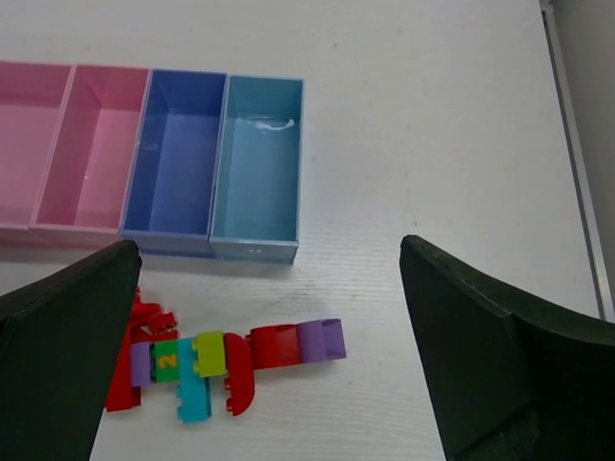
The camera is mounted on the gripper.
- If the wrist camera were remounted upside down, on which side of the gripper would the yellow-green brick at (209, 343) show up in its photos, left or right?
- Right.
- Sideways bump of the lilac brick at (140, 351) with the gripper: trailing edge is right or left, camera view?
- Right.
